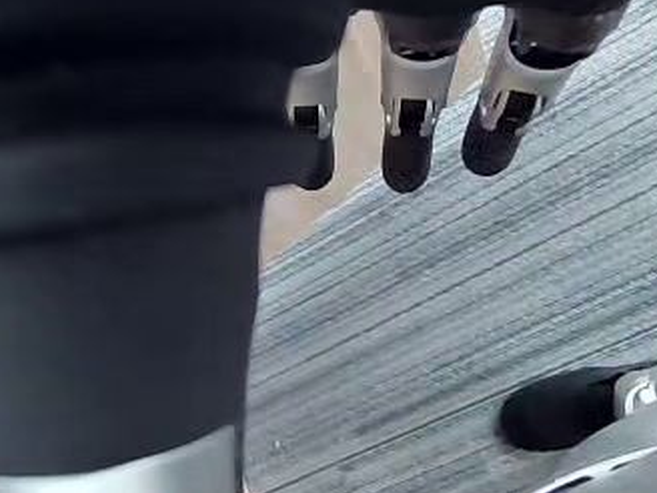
Query: Determine the distance from the spot at pixel (389, 323) to the spot at pixel (43, 455). In cm, please. A rough figure will do. Reply in plain English.
Result: My estimate is 59 centimetres.
Query: From the spot at pixel (589, 489), how far is the spot at pixel (607, 229)? In cm, please. A rough figure will do. Reply in plain English.
Result: Just about 49 centimetres.
Query: How far into the scene is the spot at pixel (43, 455), counting from the camera? In cm, please. A rough figure will do. Reply in plain English.
Result: I'd estimate 5 centimetres.
Query: How far do you reckon the spot at pixel (351, 273) is from the spot at pixel (555, 371)? In cm, please. A rough figure will do. Reply in plain English.
Result: About 23 centimetres.
